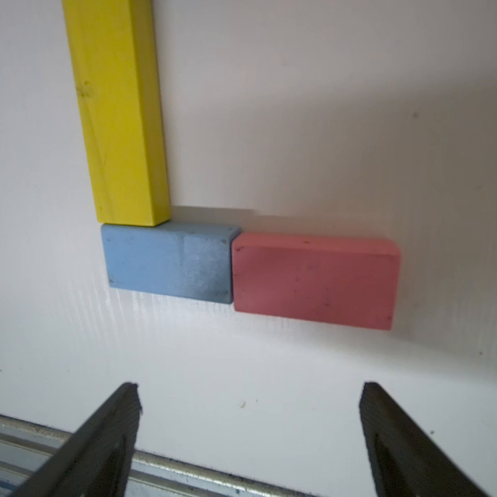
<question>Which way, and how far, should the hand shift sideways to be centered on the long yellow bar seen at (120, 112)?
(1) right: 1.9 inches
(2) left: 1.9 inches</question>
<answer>2</answer>
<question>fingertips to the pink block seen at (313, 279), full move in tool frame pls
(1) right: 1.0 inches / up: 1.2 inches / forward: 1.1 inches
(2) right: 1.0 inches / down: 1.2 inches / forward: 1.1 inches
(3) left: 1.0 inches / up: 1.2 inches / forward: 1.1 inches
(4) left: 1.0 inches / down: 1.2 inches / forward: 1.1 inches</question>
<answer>1</answer>
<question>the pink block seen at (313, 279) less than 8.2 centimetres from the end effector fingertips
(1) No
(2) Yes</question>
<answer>2</answer>
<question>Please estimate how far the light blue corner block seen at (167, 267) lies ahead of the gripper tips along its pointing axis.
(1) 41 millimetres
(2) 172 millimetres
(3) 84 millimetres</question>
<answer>1</answer>
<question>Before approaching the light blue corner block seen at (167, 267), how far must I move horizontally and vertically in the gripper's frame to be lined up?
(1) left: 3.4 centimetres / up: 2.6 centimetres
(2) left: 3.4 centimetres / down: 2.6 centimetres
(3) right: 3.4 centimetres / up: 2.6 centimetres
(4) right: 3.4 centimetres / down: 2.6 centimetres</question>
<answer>1</answer>
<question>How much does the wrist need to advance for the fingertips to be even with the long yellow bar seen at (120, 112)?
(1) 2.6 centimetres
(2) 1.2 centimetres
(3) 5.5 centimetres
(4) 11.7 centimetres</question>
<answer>3</answer>
